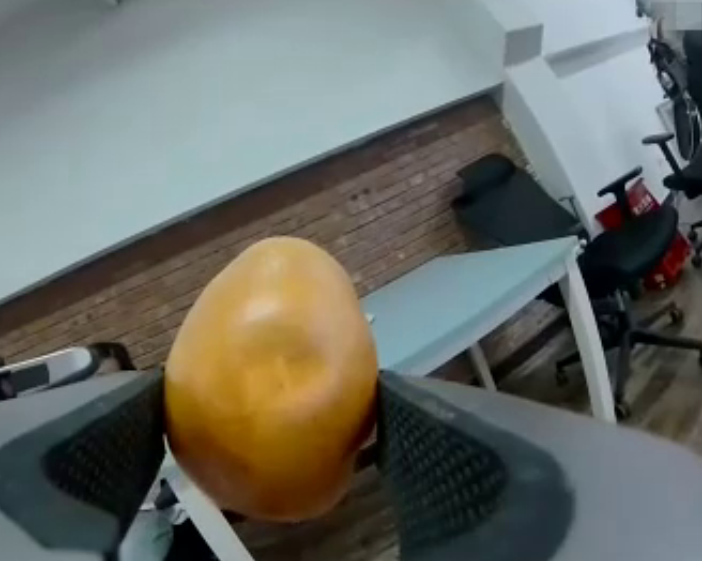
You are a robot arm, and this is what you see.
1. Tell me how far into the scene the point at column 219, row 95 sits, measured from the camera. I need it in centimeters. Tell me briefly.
Looks like 122.4 centimeters.
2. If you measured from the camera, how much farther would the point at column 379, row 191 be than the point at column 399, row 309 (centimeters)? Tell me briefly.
By about 48.2 centimeters.
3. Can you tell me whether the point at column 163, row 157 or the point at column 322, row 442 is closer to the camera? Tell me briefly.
Should be the point at column 322, row 442.
